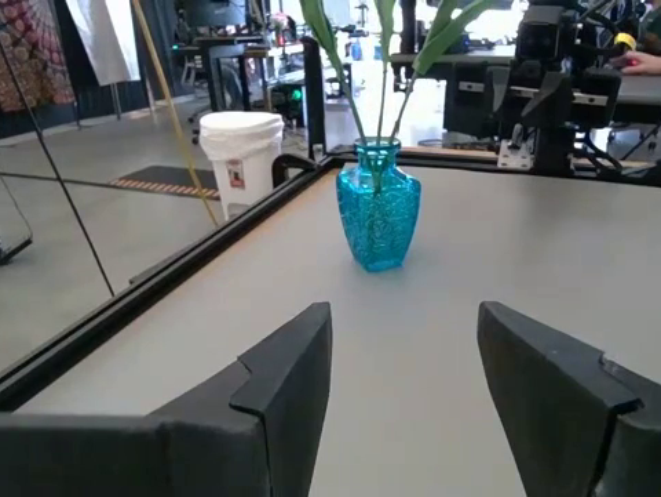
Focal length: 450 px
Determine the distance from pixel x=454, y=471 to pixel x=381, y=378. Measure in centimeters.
8.7cm
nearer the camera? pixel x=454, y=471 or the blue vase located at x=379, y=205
pixel x=454, y=471
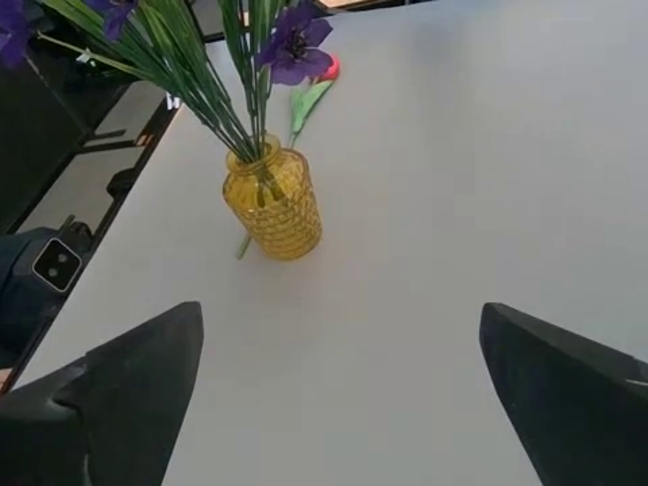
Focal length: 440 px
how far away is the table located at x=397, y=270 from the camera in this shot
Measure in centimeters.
35.2cm
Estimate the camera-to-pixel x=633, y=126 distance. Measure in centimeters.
38.9cm
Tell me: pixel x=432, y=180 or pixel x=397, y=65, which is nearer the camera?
pixel x=432, y=180
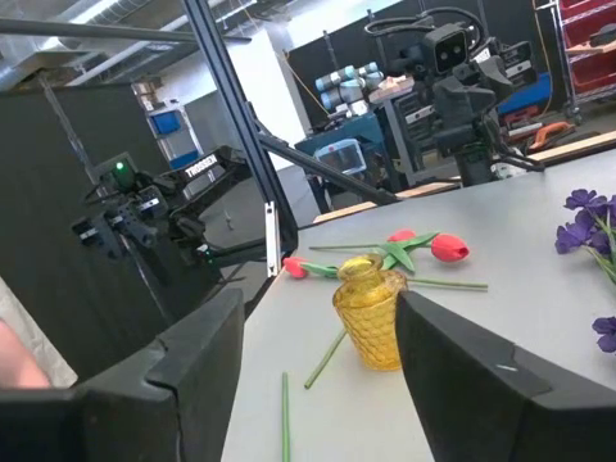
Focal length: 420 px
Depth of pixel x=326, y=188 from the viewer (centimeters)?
289.5cm
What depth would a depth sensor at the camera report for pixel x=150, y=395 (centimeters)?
5.4cm
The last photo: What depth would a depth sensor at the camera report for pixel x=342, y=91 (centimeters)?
264.9cm
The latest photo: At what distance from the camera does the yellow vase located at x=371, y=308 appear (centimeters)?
36.8cm
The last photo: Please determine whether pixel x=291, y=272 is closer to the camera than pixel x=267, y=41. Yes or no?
yes
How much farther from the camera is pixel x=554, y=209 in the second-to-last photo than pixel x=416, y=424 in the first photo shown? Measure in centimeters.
7.3cm
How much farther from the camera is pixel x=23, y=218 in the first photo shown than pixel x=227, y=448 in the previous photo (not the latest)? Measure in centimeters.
267.8cm
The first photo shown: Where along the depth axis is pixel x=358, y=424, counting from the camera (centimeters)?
28.3cm
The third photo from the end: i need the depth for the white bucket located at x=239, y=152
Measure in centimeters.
247.0cm
